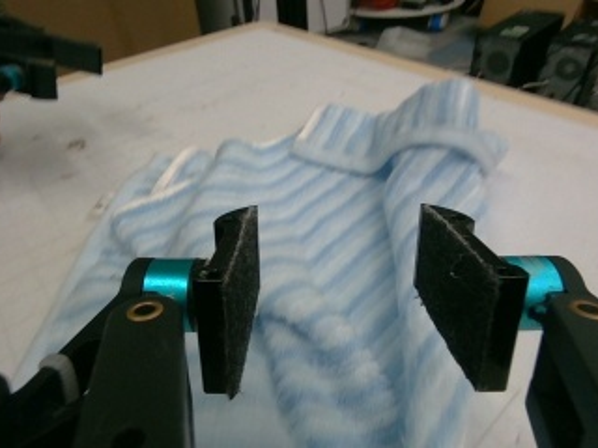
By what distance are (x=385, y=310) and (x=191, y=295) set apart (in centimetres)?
15.4

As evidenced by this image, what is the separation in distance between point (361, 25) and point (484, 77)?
3.747 ft

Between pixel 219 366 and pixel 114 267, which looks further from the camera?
pixel 114 267

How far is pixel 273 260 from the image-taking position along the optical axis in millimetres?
242

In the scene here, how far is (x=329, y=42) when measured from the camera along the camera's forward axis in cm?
55.8

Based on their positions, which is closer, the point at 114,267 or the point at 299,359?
the point at 299,359

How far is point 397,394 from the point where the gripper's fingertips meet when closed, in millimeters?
99

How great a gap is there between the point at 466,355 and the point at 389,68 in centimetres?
44.5

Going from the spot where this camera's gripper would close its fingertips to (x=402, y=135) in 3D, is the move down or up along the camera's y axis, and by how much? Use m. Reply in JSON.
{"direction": "up", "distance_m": 0.067}

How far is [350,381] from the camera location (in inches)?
7.18

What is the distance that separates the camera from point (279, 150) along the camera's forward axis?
1.117 ft

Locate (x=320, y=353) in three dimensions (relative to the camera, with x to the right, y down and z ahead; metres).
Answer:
(0.010, 0.062, 0.194)

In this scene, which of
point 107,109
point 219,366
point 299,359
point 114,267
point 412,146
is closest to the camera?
point 219,366

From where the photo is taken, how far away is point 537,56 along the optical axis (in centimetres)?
148.2

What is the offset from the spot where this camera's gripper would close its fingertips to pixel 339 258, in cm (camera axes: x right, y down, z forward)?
(1.6, 1.4, 12.9)

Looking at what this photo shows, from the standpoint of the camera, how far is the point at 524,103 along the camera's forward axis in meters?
0.38

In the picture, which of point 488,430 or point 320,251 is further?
point 320,251

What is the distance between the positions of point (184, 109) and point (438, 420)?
0.37m

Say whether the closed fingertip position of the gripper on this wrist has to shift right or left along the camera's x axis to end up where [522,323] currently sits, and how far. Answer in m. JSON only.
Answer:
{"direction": "right", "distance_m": 0.032}

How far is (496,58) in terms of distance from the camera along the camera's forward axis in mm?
1470

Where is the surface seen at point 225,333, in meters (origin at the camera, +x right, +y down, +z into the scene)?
(-0.013, 0.020, 0.074)

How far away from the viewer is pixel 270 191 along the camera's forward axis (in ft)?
0.98

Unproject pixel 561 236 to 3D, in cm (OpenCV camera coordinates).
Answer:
(15.8, 0.7, 24.4)

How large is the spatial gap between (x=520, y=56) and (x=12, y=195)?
63.00 inches

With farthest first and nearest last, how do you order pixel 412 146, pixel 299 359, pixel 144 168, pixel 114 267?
1. pixel 144 168
2. pixel 412 146
3. pixel 114 267
4. pixel 299 359

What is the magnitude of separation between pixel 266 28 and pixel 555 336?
0.66 metres

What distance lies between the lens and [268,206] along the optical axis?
0.28 meters
